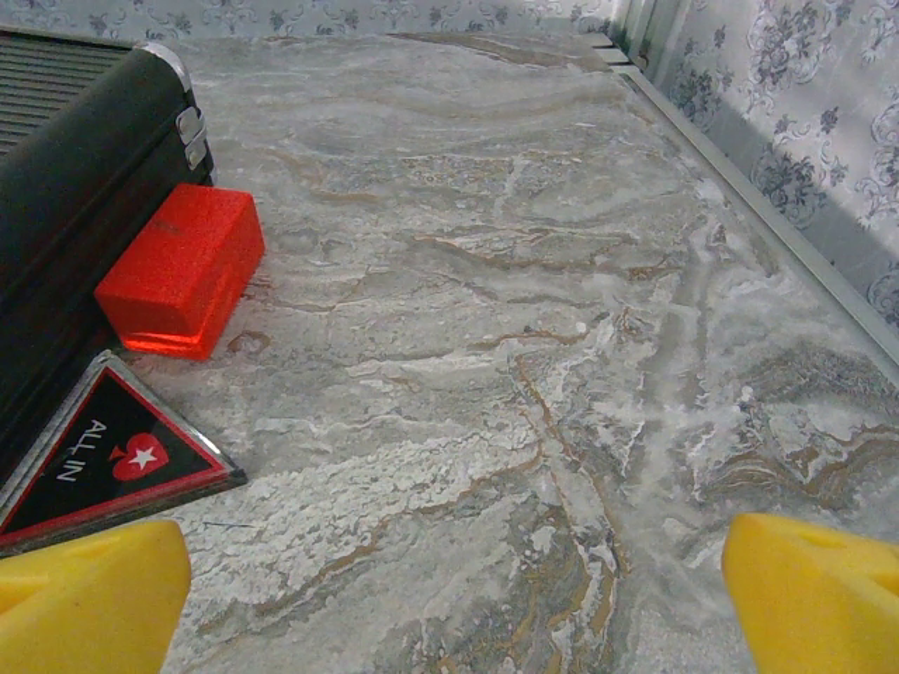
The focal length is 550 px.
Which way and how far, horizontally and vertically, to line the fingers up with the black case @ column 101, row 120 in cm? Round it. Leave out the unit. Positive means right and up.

[-11, +6]

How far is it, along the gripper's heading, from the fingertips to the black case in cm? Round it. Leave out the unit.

11

